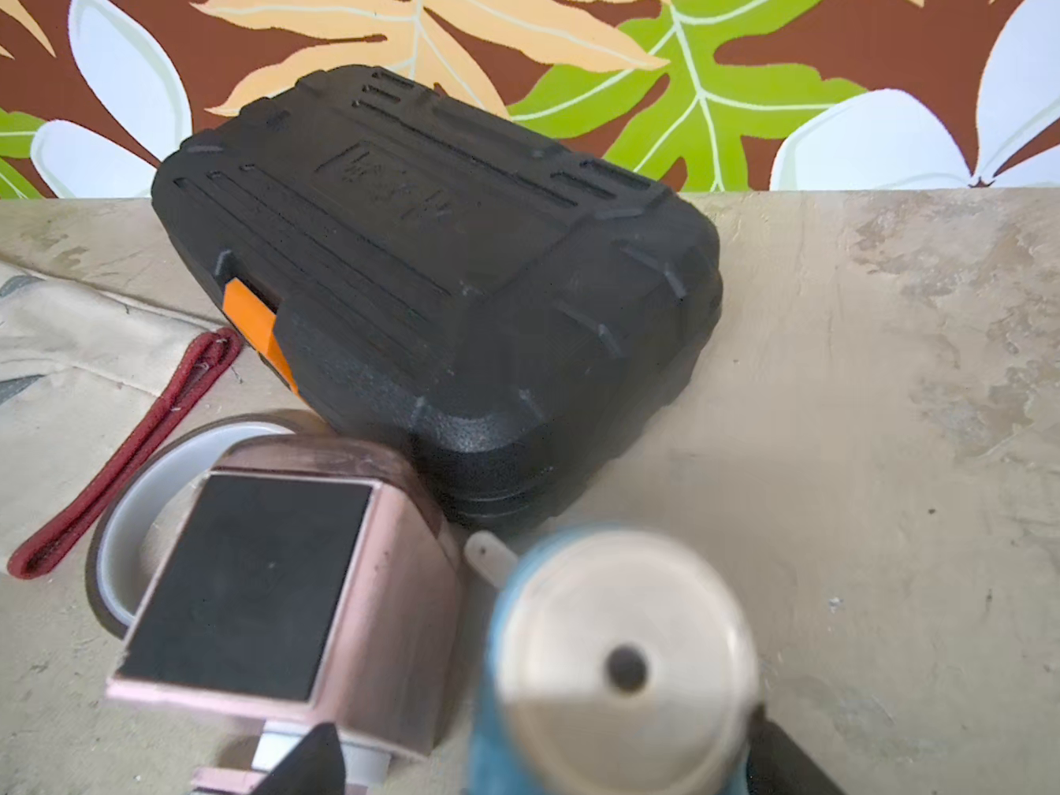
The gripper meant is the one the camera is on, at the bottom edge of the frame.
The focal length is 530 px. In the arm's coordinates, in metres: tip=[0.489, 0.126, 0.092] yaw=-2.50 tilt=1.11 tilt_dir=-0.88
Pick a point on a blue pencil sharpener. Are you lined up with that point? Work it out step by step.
Blue pencil sharpener: pixel (606, 676)
Going straight down, the gripper lands at: (544, 754)
Gap right in the picture: about 0.011 m
Gap up in the picture: about 0.010 m
Picture right, in the arm's axes = (cos(yaw), sin(yaw)) = (cos(-2.50), sin(-2.50)) = (-0.801, -0.598)
Picture up, in the arm's axes = (-sin(yaw), cos(yaw)) = (0.598, -0.801)
Move = gap right * picture right + gap up * picture up = 0.011 * (-0.801, -0.598) + 0.010 * (0.598, -0.801) = (-0.003, -0.015) m
Goal = tip + move = (0.489, 0.126) + (-0.003, -0.015) = (0.486, 0.111) m
Distance to move = sqrt((-0.003)^2 + (-0.015)^2) = 0.015 m
Lined up (within 0.02 m)? 0.015 < 0.02, so yes
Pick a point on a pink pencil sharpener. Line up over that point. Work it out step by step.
Pink pencil sharpener: pixel (277, 587)
Going straight down, the gripper lands at: (544, 754)
Gap right in the picture: about -0.057 m
Gap up in the picture: about 0.029 m
Picture right, in the arm's axes = (cos(yaw), sin(yaw)) = (cos(-2.50), sin(-2.50)) = (-0.801, -0.598)
Picture up, in the arm's axes = (-sin(yaw), cos(yaw)) = (0.598, -0.801)
Move = gap right * picture right + gap up * picture up = -0.057 * (-0.801, -0.598) + 0.029 * (0.598, -0.801) = (0.063, 0.011) m
Goal = tip + move = (0.489, 0.126) + (0.063, 0.011) = (0.552, 0.137) m
Distance to move = sqrt(0.063^2 + 0.011^2) = 0.064 m
Lined up before moving (within 0.02 m)? 0.064 >= 0.02, so no
